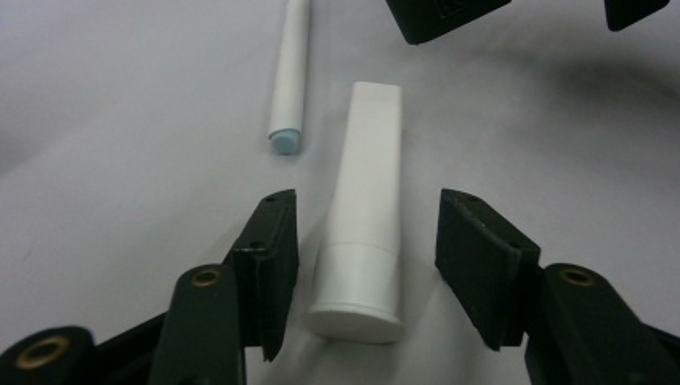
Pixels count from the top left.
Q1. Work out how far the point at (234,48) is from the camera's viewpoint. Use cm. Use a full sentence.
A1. The camera is separated from the point at (234,48) by 17.4cm.

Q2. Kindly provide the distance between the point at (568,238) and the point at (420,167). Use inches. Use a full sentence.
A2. The point at (568,238) and the point at (420,167) are 2.3in apart.

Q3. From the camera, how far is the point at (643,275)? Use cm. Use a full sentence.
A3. The distance from the camera to the point at (643,275) is 11.6cm.

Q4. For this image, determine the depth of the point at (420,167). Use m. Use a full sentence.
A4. The depth of the point at (420,167) is 0.137m.

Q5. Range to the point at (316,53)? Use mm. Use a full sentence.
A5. From the lens, the point at (316,53) is about 175mm away.

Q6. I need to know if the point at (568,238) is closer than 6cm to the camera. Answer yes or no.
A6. no

